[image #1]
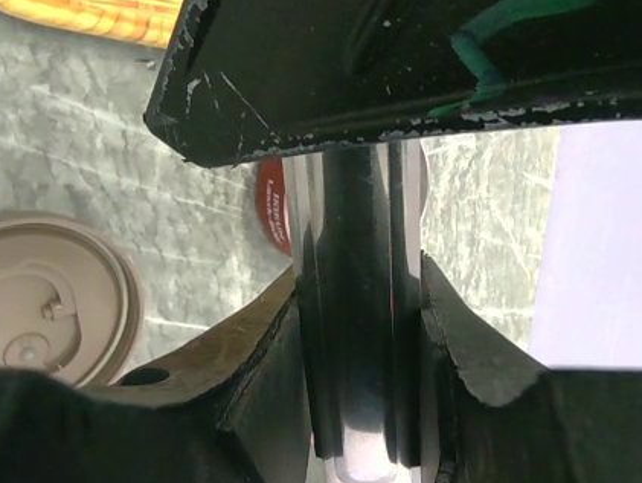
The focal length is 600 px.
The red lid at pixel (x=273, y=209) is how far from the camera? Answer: 37.9 centimeters.
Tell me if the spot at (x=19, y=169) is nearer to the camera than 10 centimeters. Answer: No.
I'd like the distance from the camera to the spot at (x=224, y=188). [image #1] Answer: 38.3 centimeters.
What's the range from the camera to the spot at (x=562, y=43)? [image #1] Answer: 6.2 centimeters.
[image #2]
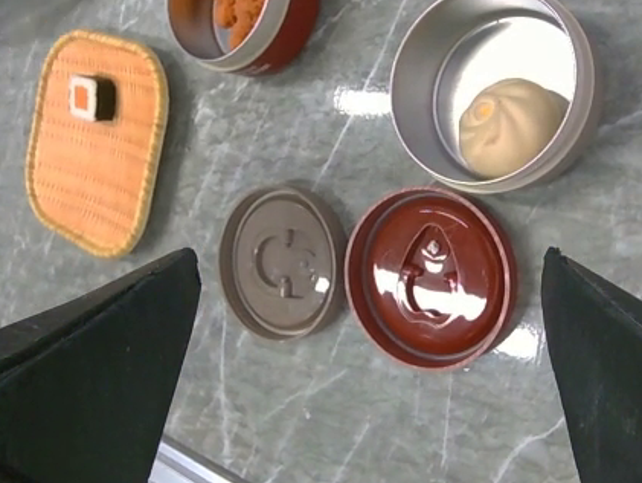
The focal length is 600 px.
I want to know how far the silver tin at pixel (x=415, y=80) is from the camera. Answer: 35.6 centimeters.
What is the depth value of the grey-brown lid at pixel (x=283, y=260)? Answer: 46.7 centimeters.
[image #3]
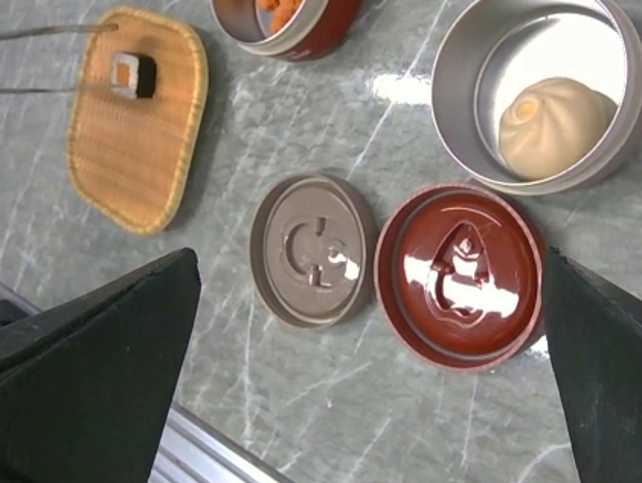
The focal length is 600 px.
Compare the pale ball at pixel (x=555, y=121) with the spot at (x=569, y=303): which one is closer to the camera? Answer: The spot at (x=569, y=303).
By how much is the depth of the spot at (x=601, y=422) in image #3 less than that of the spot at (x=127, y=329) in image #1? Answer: 25.8 centimeters.
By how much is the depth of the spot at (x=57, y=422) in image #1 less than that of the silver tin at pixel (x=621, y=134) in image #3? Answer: 23.6 centimeters.
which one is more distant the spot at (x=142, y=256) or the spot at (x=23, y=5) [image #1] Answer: The spot at (x=142, y=256).
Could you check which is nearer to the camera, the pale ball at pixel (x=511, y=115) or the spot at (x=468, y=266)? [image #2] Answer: The pale ball at pixel (x=511, y=115).
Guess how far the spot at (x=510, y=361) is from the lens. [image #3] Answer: 36.7 centimeters.
